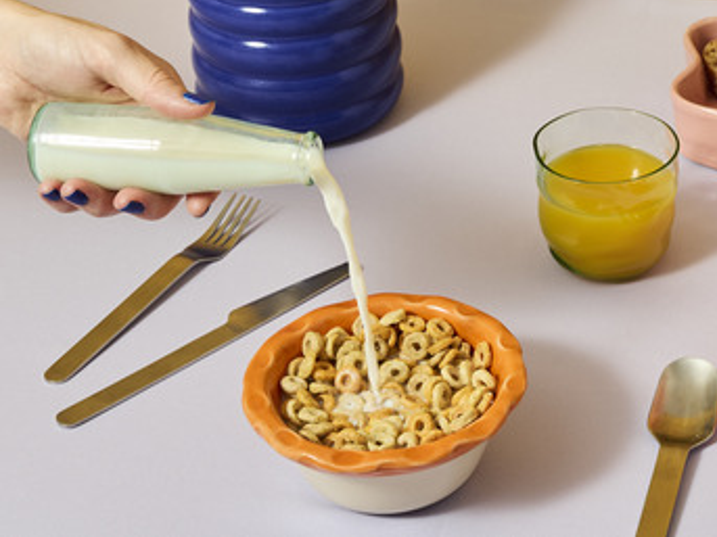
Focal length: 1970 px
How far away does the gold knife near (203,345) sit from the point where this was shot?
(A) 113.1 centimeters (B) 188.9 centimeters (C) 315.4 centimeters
A
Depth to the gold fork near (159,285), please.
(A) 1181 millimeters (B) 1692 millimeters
A
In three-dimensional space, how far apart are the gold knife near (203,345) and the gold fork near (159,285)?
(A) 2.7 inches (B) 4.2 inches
A
